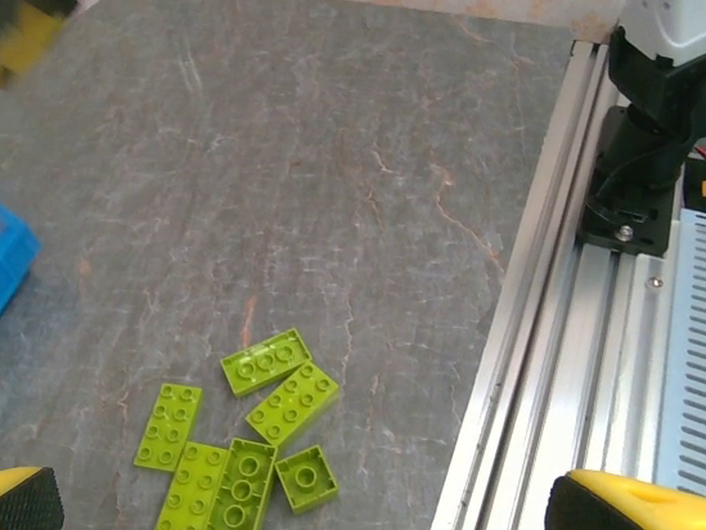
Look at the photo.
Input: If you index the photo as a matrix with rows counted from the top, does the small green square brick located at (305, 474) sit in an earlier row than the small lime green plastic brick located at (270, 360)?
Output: No.
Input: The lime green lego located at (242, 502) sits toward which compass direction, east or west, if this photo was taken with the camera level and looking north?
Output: West.
